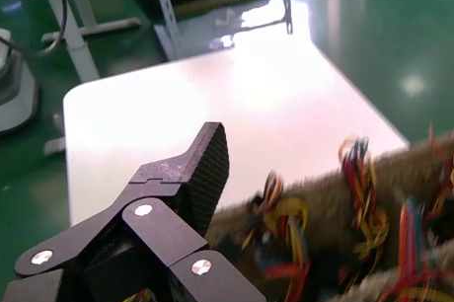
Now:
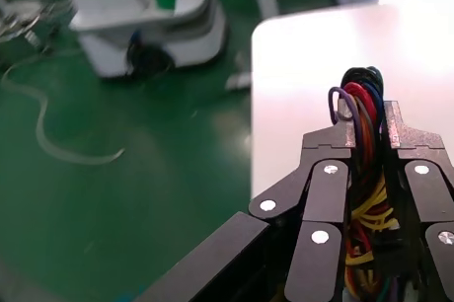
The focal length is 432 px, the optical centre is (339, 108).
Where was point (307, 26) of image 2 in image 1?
[121, 85]
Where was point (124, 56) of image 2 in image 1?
out of view
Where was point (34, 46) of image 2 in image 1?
out of view
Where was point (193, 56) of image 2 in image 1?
out of view
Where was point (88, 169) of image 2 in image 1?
out of view
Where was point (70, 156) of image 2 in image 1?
out of view
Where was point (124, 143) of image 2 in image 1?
out of view
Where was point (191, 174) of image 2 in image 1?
[8, 256]
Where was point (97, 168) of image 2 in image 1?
out of view
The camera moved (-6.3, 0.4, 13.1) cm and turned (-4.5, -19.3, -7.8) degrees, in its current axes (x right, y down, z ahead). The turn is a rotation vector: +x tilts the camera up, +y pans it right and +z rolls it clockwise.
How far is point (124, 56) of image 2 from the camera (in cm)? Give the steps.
Match in image 1: out of view, so can't triangulate
Estimated depth ~ 195.3 cm
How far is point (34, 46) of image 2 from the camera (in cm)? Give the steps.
Match in image 1: out of view, so can't triangulate
Estimated depth ~ 245.2 cm
